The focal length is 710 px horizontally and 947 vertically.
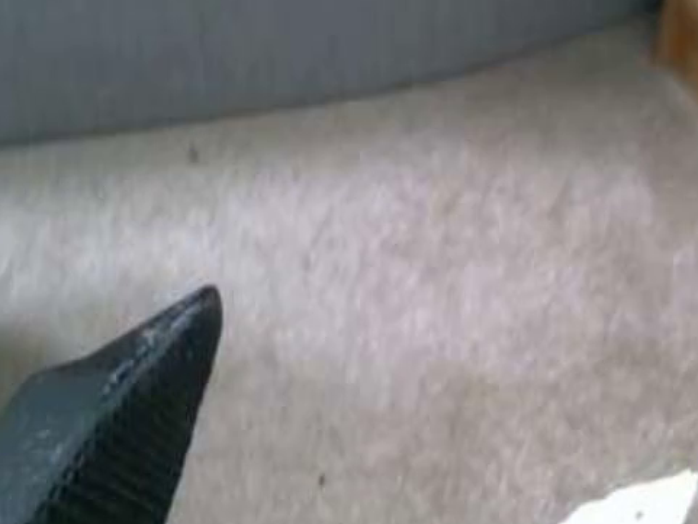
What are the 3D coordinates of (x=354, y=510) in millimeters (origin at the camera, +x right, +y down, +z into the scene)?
(4, 107, 408)

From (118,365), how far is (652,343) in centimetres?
44.4

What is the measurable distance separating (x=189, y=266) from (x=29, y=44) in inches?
6.31

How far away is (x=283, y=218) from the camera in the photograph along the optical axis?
0.56 m

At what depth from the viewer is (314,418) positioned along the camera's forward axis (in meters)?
0.45

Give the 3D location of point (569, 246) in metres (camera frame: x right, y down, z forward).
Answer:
(0.172, -0.010, 0.533)

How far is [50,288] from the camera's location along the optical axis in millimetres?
516

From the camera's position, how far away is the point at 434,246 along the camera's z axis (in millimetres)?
537

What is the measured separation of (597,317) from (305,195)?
0.24m

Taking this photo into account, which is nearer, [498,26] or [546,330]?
[546,330]

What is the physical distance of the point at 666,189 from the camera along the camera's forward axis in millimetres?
567

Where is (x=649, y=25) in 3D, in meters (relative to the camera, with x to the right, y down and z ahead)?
(0.318, -0.190, 0.713)

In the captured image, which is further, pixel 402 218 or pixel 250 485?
pixel 402 218

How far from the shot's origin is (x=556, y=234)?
1.770 feet

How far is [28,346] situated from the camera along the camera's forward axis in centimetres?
48.7

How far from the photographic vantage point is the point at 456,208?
561mm

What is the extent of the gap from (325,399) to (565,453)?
15.3 centimetres

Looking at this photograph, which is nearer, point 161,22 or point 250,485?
point 250,485

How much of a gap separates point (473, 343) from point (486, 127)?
0.19 meters

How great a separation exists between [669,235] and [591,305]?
0.10m

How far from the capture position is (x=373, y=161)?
59.5 centimetres
